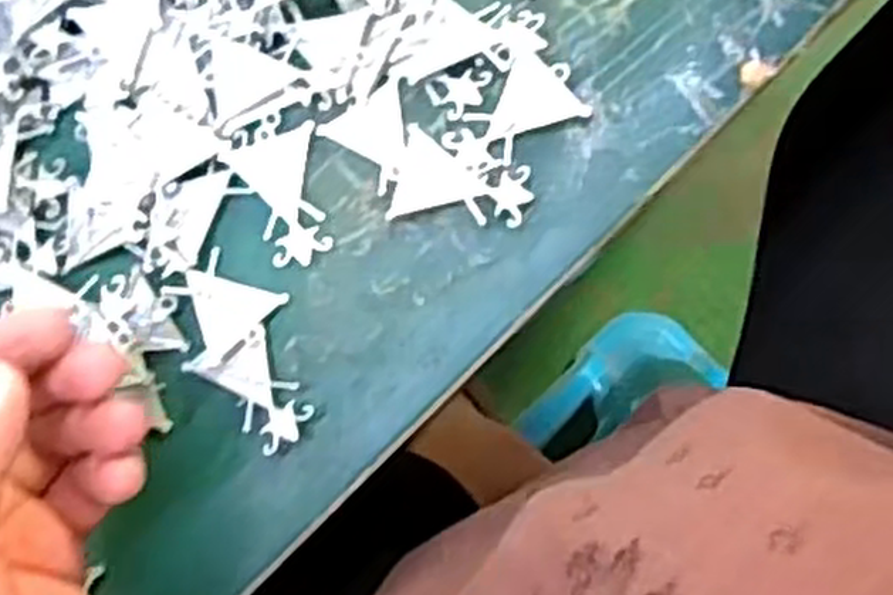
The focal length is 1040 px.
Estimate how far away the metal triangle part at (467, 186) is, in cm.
32.6
